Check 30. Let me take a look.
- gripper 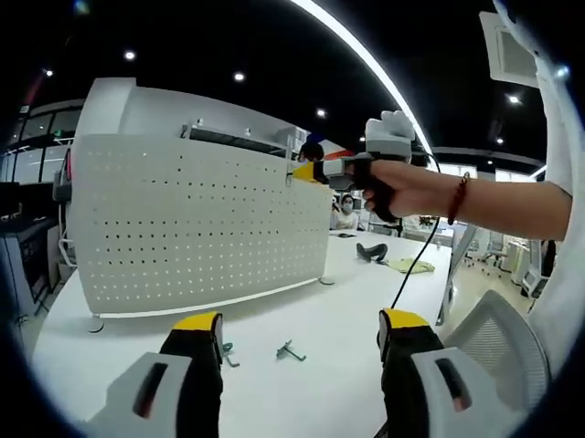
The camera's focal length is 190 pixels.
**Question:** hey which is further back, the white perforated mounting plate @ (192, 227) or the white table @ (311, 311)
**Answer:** My answer is the white table.

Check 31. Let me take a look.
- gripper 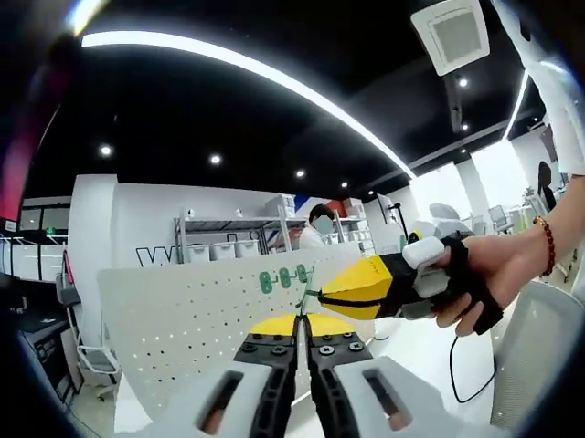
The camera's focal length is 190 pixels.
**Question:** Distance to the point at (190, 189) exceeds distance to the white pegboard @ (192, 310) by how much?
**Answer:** 2.410 meters farther.

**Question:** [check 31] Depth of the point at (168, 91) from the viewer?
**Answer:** Depth: 1.385 meters.

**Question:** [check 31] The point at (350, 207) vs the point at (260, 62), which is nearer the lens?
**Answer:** The point at (260, 62).

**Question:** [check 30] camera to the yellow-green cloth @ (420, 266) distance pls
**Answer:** About 0.801 meters from the camera.

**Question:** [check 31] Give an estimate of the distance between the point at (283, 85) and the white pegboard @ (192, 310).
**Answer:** 1.774 meters

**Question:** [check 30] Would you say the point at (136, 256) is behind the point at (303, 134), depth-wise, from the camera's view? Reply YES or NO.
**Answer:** NO.

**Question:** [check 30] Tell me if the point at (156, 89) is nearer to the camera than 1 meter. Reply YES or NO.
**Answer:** NO.

